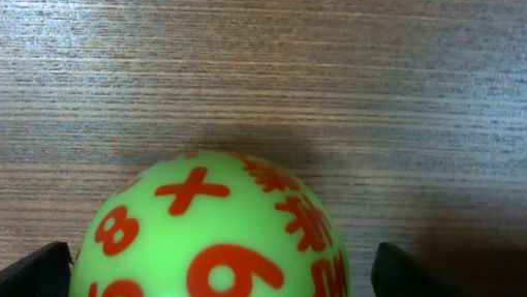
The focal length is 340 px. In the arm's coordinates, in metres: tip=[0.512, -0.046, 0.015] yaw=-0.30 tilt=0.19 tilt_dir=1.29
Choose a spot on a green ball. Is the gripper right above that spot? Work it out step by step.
Green ball: at (213, 248)
Where the gripper would land: (221, 219)
Gap right in the image ≈ -0.002 m
Gap up in the image ≈ 0.026 m, ignoring height (the point only appears below the landing spot because of the viewpoint)
Image right, in the arm's axes = (cos(yaw), sin(yaw)) = (cos(-0.30), sin(-0.30)) = (0.955, -0.296)
Image up, in the arm's axes = (-sin(yaw), cos(yaw)) = (0.296, 0.955)
Move = gap right × image right + gap up × image up = -0.002 × (0.955, -0.296) + 0.026 × (0.296, 0.955) = (0.006, 0.025) m
Goal = tip + move = (0.512, -0.046) + (0.006, 0.025) = (0.518, -0.021) m
Length of the move = √(0.006² + 0.025²) = 0.026 m
Lined up (within 0.02 m)? 0.026 ≥ 0.02, so no
